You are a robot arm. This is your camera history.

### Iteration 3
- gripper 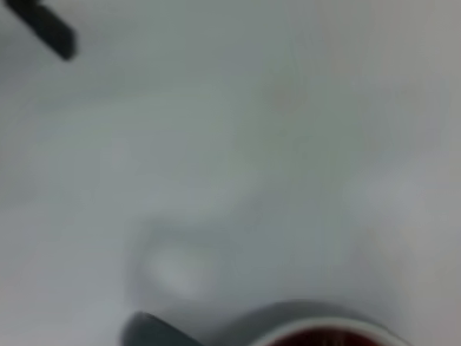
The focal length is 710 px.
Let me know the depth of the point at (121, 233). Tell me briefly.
32.2cm from the camera.

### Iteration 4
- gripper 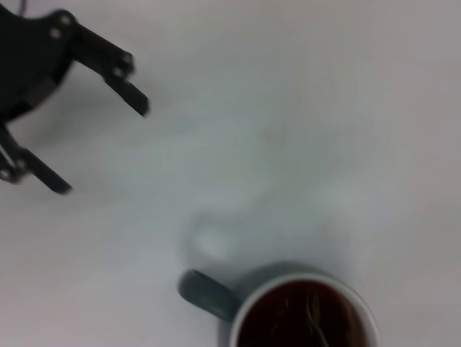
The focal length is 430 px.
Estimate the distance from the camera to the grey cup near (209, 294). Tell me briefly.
Its depth is about 24.4cm.
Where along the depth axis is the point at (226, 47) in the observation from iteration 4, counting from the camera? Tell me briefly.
Approximately 35.3cm.
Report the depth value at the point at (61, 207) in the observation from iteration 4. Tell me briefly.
Around 32.0cm.
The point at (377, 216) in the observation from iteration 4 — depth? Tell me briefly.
Its depth is about 32.8cm.
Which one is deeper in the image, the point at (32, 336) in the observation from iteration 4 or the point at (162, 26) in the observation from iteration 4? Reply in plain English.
The point at (162, 26) in the observation from iteration 4, by depth.
